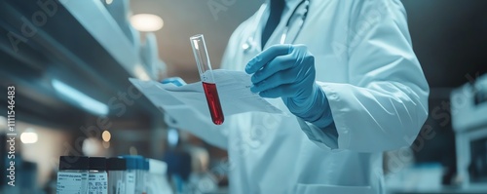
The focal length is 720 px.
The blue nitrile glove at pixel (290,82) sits 109.3cm from the camera.
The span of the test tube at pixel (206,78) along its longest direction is 14.2cm.
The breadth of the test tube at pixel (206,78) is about 1.7cm.
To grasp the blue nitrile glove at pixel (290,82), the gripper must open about 8.2cm.
